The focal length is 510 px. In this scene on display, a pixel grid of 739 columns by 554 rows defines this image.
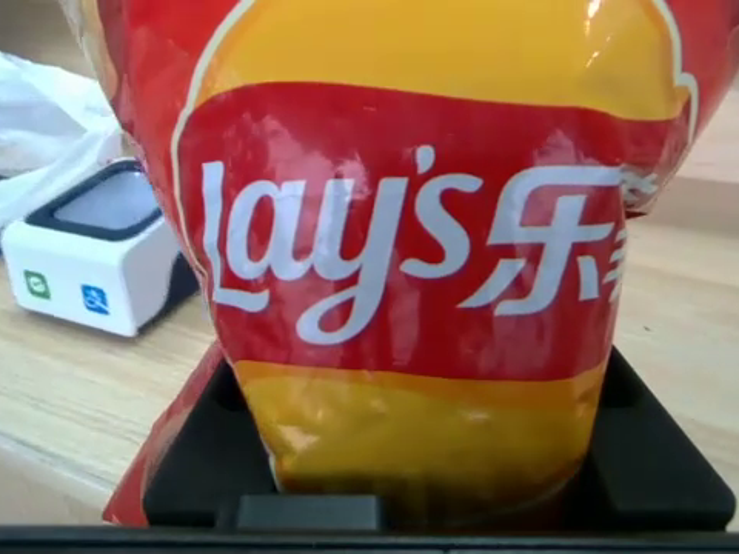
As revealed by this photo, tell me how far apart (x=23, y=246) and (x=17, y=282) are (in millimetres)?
28

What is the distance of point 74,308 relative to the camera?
0.29 metres

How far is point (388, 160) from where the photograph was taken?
55 millimetres

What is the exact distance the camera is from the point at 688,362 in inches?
10.87

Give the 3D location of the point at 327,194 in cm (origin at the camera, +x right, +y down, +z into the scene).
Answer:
(-0.5, -0.9, 5.7)

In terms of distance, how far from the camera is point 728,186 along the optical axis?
1.535 ft

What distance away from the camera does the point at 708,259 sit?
366 mm

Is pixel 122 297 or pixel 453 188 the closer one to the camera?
pixel 453 188

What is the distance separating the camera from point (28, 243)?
0.29 m

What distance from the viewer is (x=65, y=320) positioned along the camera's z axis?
313 mm

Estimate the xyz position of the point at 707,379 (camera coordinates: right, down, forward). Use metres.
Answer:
(0.179, 0.054, 0.264)

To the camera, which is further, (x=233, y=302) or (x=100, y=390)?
(x=100, y=390)

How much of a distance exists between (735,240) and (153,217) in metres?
0.42

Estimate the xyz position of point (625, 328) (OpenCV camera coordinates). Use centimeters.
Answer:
(15.5, 3.1, 30.3)

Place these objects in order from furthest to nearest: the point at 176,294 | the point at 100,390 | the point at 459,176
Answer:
the point at 176,294
the point at 100,390
the point at 459,176

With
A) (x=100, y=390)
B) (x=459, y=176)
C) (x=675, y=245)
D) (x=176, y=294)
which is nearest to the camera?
(x=459, y=176)

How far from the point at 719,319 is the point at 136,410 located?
0.34 m

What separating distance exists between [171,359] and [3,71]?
1.233 feet

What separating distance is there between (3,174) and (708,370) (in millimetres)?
632

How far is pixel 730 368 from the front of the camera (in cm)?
27.0

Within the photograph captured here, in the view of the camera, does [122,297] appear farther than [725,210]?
No

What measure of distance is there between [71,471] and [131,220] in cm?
13.8

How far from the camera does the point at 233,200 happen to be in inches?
2.38
